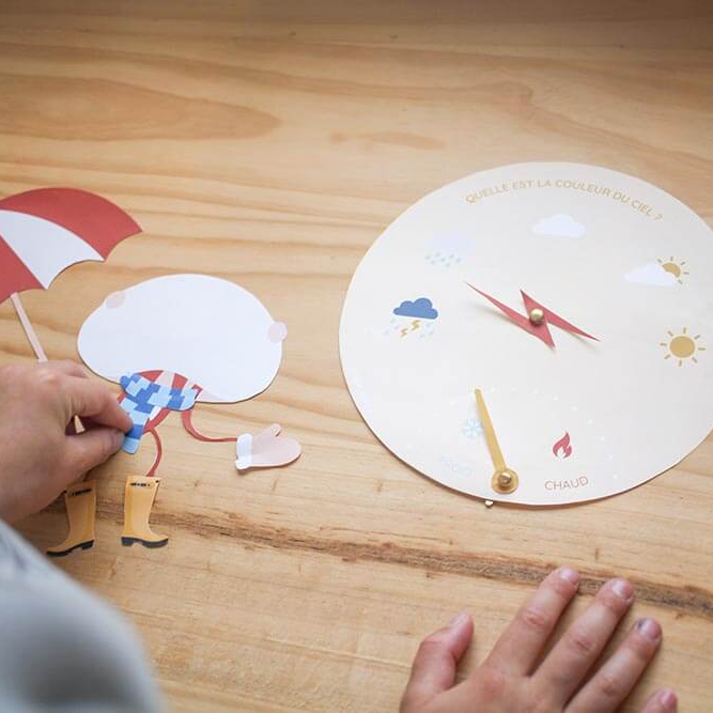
### How far does the paper cloud figure at <187, 335> lie from the point of view of this shot? A rough figure will do.
From the lens, the paper cloud figure at <187, 335> is about 553mm away.

### What is the longest dimension of the gold arrow needle? A rough figure will do.
The estimated length of the gold arrow needle is 40mm.

### From where this photo was taken, how far away is the paper craft cutout at <522, 378>? A rough figure will do.
The depth of the paper craft cutout at <522, 378> is 520mm.

### How far is the gold arrow needle from where the picture was taken? A rough figure will do.
From where the picture was taken, the gold arrow needle is about 503mm away.

